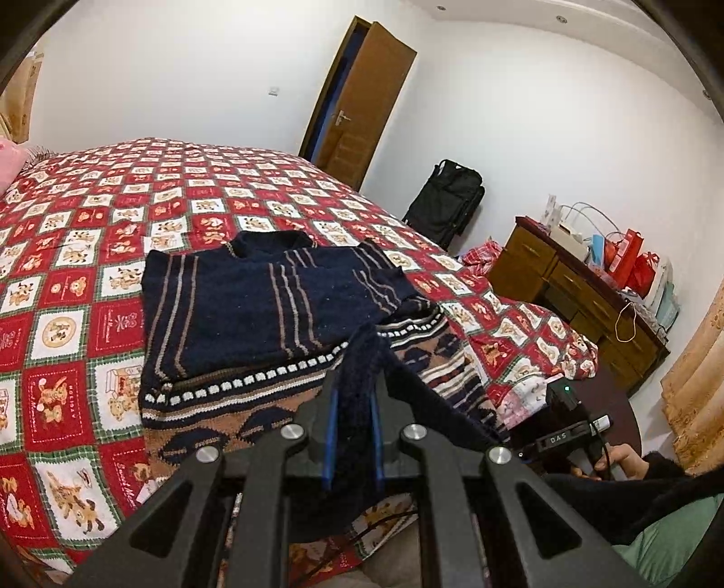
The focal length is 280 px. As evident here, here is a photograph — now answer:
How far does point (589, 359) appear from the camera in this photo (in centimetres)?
56.8

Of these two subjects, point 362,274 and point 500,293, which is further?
point 500,293

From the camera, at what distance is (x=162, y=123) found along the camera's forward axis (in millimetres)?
1333

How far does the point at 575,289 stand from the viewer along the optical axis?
1.123 metres

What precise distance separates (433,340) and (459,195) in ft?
6.650

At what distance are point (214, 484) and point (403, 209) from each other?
2902mm

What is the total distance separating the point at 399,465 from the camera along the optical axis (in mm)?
67

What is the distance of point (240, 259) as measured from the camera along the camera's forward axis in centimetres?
38.5

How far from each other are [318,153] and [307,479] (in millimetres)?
2694

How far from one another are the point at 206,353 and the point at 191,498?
22.1cm

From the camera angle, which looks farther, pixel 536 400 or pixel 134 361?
pixel 536 400

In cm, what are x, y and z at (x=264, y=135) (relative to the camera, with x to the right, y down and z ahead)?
(-79.5, -153.9, 201.1)

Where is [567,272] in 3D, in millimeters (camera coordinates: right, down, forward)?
(1147, -197, 1153)

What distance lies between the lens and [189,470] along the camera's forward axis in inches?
2.16

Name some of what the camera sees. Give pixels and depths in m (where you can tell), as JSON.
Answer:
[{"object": "navy sweater", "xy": [254, 312], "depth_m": 0.299}, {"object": "black suitcase", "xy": [446, 199], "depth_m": 2.118}, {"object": "red checked bedspread", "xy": [68, 253]}, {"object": "open wooden door", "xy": [362, 95], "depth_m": 2.046}, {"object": "pink pillow", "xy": [11, 158]}, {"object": "wooden dresser", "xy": [584, 290], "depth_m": 1.077}]

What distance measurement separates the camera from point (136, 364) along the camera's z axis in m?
0.215

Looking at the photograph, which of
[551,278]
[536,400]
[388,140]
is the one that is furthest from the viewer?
[388,140]

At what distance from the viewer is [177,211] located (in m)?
0.478
